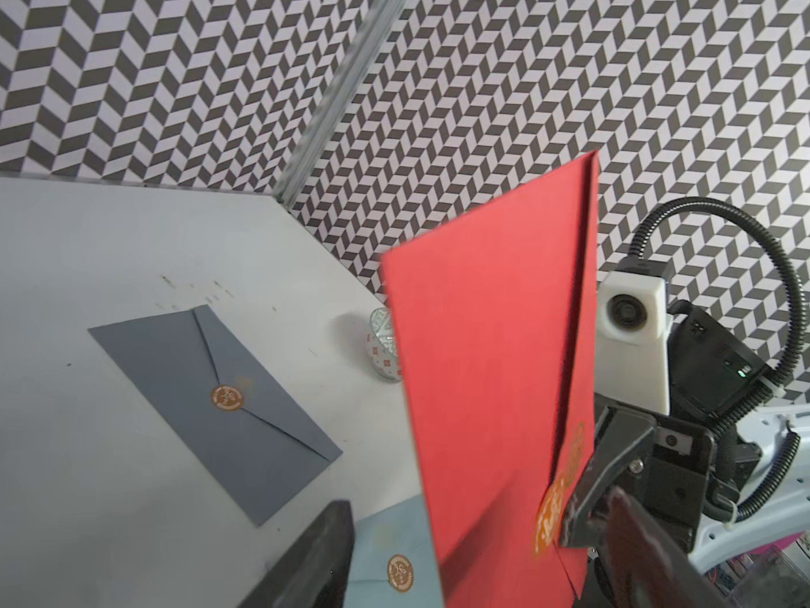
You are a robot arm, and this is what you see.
For the round orange seal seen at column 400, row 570 to get to the dark grey envelope, it must be dragged across the image to the left.
Sliding the dark grey envelope over to the round orange seal would move it in the image in this vertical direction: down.
